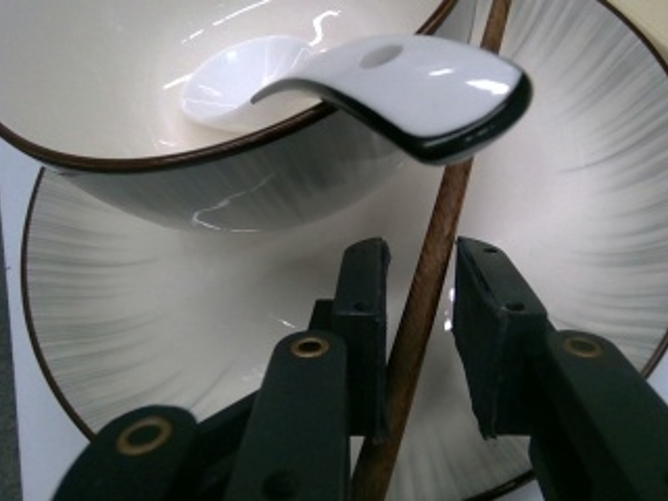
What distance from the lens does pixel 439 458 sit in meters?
0.090

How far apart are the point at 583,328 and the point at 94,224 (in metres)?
0.144

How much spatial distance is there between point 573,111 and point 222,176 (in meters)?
0.112

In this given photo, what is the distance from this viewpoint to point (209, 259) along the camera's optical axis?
0.485 ft

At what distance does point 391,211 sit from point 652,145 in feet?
0.242

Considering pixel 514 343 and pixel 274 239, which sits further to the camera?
pixel 274 239

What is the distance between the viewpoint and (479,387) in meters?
0.079

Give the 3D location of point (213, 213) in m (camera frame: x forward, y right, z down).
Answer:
(0.094, -0.024, -0.007)

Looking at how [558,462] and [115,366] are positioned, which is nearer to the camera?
[558,462]

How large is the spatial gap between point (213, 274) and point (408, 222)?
0.205 ft

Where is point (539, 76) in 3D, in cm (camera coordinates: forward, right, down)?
(14.3, 6.8, -5.7)

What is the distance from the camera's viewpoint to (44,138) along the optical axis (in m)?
0.101

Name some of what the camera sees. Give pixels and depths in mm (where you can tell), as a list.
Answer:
- white spoon (401, 80): 55 mm
- brown chopstick (460, 197)

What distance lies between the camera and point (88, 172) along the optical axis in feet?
0.266

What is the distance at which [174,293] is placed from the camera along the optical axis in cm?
14.4

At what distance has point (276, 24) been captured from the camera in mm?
146

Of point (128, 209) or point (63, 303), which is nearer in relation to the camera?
point (128, 209)

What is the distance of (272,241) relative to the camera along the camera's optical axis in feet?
0.479
